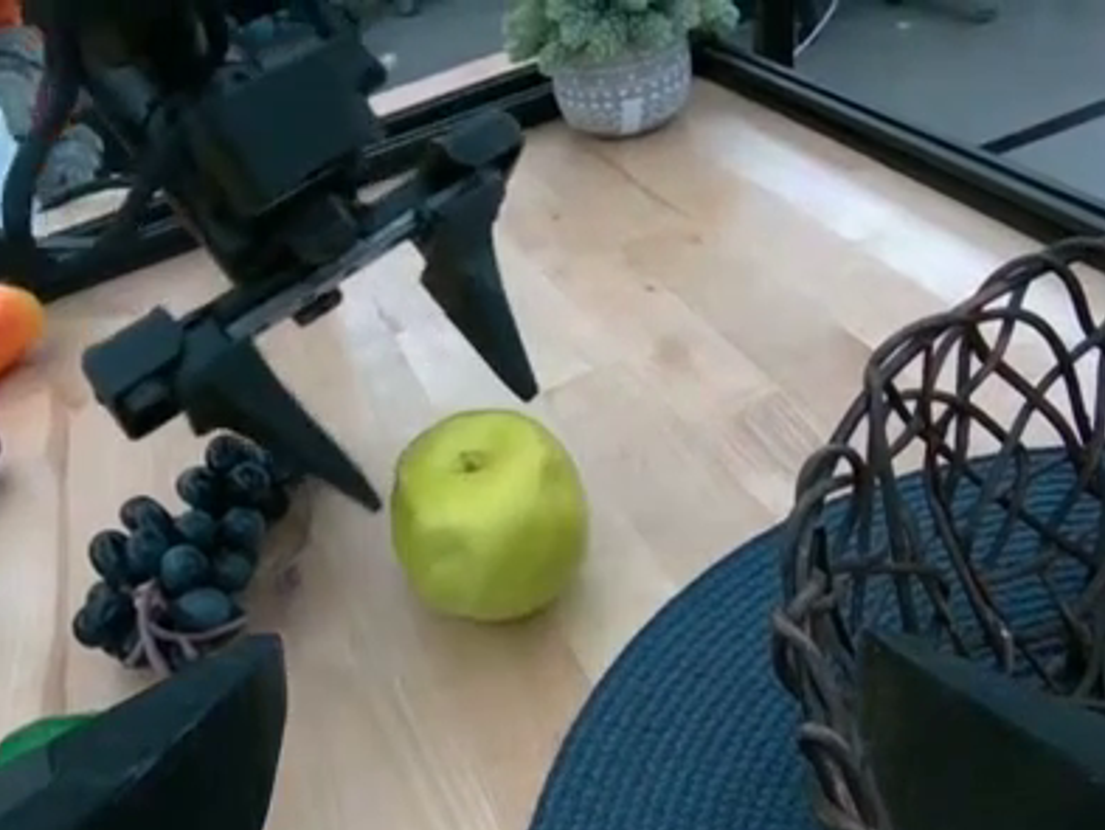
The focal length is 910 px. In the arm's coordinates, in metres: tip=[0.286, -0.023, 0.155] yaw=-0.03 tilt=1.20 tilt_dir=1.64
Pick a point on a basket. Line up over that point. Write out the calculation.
Basket: at (1097, 564)
Where the gripper would land: below the picture
Error right in the picture ≈ 0.145 m
Error up in the picture ≈ 0.122 m
Picture right, in the arm's axes = (cos(yaw), sin(yaw)) = (cos(-0.03), sin(-0.03)) = (1.000, -0.030)
Picture up, in the arm's axes = (-sin(yaw), cos(yaw)) = (0.030, 1.000)
Move = error right × picture right + error up × picture up = 0.145 × (1.000, -0.030) + 0.122 × (0.030, 1.000) = (0.149, 0.118) m
New position = tip + move = (0.286, -0.023) + (0.149, 0.118) = (0.435, 0.095) m
Distance to move = √(0.149² + 0.118²) = 0.190 m
Lined up before moving (within 0.02 m)? 0.190 ≥ 0.02, so no
